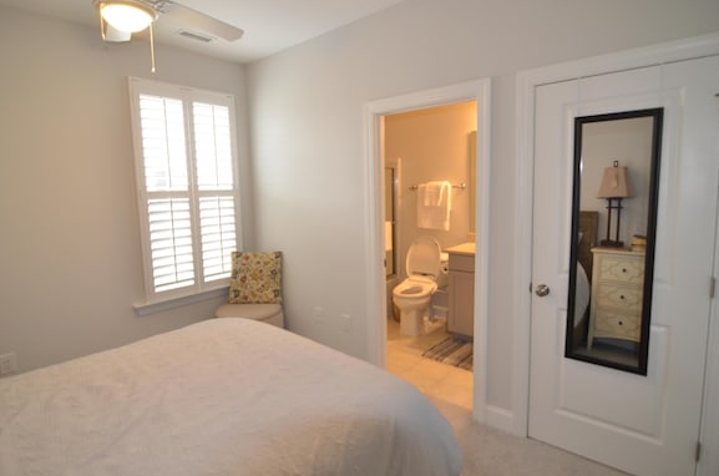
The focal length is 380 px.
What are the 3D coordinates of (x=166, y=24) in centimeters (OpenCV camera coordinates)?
(-137, -151, 262)

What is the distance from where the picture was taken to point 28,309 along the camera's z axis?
97.0 inches

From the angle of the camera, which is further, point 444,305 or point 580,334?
point 444,305

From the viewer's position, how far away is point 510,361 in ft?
7.60

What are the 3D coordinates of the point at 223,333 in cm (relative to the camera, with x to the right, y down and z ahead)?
(-74, 52, 205)

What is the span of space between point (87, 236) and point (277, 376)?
2049 millimetres

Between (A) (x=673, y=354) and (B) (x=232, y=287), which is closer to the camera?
(A) (x=673, y=354)

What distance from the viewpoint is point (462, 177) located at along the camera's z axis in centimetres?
421

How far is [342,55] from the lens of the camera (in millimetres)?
2839

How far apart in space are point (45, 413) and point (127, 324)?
172 cm

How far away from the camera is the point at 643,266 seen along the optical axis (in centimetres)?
188

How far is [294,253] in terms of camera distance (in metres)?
3.43

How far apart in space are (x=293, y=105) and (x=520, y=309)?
7.78ft

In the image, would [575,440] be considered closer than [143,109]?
Yes

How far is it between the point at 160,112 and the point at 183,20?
1.43 m

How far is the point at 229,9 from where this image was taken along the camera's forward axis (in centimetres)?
244

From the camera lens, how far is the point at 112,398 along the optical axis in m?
1.44

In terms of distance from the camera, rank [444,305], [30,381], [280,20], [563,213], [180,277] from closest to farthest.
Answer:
[30,381], [563,213], [280,20], [180,277], [444,305]

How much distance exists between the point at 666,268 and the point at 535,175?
0.73 metres

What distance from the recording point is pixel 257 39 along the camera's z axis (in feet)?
9.70

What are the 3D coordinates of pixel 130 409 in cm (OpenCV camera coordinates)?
(-83, 62, 136)

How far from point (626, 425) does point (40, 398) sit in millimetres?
2655

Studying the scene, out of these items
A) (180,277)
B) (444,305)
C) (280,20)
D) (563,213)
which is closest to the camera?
(563,213)
